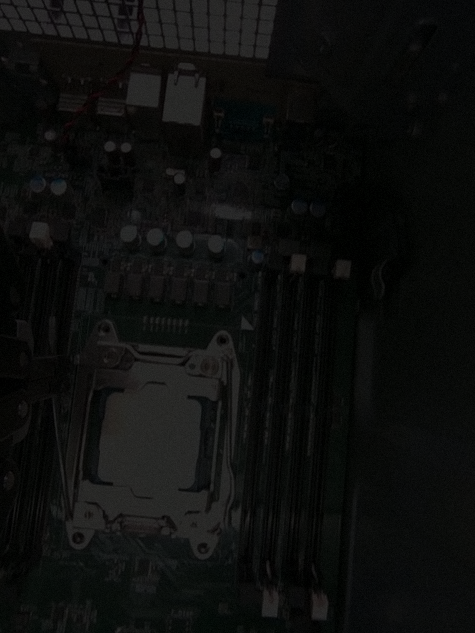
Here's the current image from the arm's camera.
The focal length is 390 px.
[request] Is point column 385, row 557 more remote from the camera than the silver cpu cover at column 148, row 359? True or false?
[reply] false
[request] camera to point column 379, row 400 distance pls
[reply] 16.2 centimetres
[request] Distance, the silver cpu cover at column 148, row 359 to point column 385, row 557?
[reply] 12.3 centimetres
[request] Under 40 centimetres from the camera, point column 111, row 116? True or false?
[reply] true
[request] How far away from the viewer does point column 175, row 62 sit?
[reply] 17.2 centimetres
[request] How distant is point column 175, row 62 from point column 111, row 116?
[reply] 3.9 centimetres
